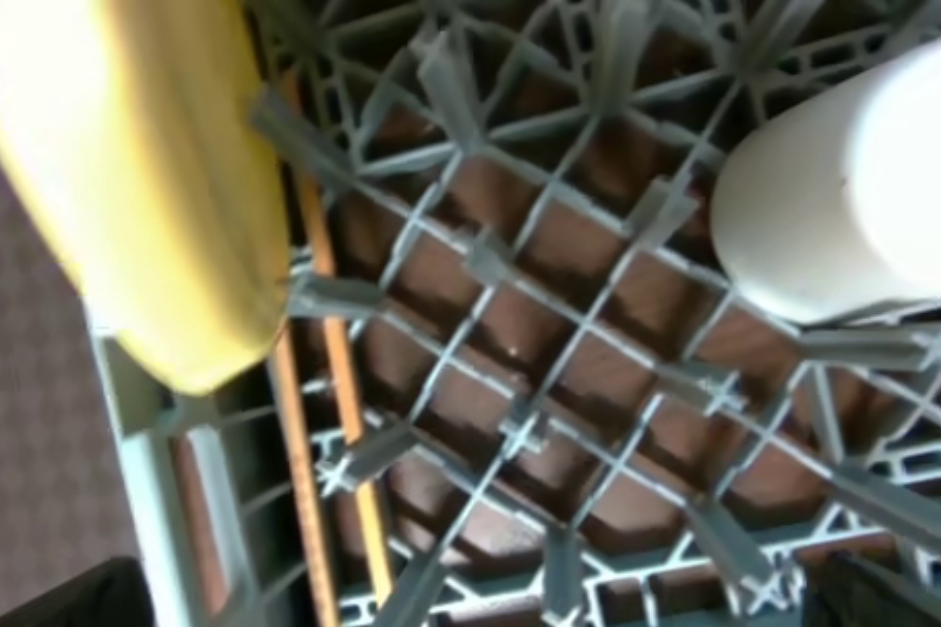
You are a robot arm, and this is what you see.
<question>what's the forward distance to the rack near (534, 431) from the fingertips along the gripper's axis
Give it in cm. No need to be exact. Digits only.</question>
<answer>16</answer>
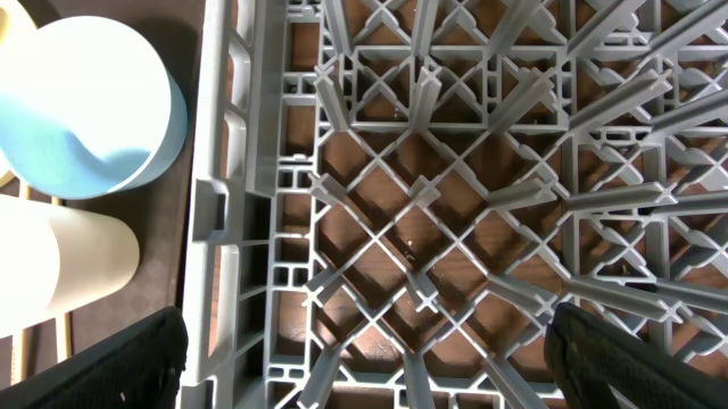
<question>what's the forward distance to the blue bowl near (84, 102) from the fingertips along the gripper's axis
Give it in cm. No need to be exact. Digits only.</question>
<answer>21</answer>
